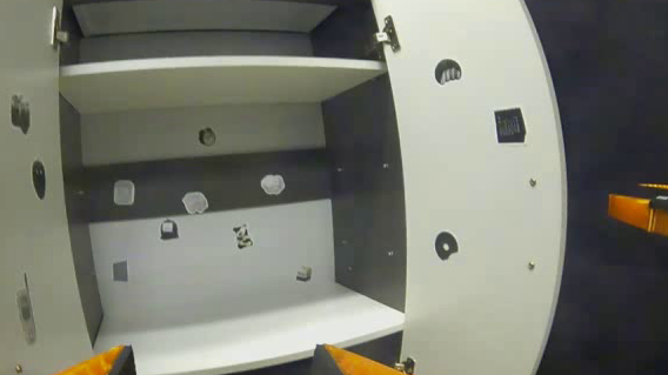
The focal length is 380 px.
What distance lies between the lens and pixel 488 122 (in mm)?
397

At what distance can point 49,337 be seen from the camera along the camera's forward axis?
8.60 inches

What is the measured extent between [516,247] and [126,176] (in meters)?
0.608

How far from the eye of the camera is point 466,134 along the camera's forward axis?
1.403ft

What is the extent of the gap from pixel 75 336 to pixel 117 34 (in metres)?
0.608

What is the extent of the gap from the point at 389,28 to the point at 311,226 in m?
0.447

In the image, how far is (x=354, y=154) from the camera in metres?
0.676

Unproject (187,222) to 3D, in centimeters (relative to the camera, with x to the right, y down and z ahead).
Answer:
(-26.0, 7.3, 63.3)

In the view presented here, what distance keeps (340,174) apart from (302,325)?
325mm

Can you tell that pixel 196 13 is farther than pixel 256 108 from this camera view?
No

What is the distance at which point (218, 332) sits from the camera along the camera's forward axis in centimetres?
53.6

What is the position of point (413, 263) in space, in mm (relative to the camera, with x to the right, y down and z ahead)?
(120, 123, 532)

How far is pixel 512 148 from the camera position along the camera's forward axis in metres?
0.374

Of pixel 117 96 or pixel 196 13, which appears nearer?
pixel 117 96

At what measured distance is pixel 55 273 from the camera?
269 millimetres

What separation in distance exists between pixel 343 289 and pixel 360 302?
88 millimetres

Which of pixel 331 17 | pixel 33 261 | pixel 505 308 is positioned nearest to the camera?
pixel 33 261

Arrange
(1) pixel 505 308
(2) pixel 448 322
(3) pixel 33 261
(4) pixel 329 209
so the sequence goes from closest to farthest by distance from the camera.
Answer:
(3) pixel 33 261
(1) pixel 505 308
(2) pixel 448 322
(4) pixel 329 209

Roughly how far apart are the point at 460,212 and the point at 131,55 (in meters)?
0.631

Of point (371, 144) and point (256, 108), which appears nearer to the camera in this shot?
point (371, 144)

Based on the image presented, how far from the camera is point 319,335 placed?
52.2 cm

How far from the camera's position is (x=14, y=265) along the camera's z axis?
177 millimetres

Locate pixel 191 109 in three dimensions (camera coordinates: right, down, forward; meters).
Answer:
(-0.257, -0.165, 0.641)
